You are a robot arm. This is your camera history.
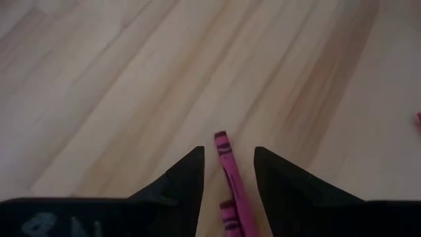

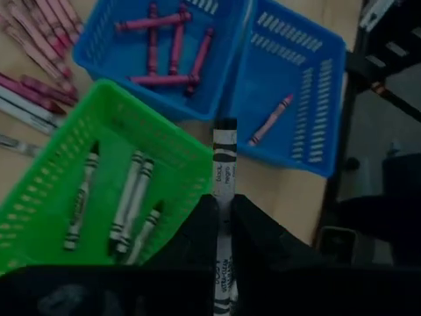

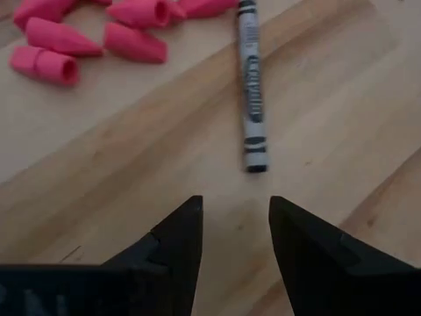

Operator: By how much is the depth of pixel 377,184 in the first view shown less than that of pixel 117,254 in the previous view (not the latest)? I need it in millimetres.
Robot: 95
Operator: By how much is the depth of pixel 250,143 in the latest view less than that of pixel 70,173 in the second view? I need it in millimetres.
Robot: 108
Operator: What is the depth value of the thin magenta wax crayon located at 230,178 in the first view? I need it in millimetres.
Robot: 129
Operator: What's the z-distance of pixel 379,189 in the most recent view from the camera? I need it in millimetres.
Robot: 131
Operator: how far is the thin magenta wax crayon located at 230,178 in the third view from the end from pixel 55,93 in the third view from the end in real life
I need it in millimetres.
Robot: 131
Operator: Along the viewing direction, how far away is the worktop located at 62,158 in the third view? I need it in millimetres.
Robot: 105
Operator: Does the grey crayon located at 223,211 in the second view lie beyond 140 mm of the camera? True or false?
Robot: False.
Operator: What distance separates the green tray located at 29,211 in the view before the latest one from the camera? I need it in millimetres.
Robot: 194
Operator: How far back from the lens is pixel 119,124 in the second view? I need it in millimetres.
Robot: 239
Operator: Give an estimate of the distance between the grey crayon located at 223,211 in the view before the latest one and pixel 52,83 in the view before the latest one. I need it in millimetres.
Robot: 215
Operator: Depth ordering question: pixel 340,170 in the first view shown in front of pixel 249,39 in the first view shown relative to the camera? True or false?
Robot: True.
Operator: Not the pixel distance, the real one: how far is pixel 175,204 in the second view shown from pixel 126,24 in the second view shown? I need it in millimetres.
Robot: 167
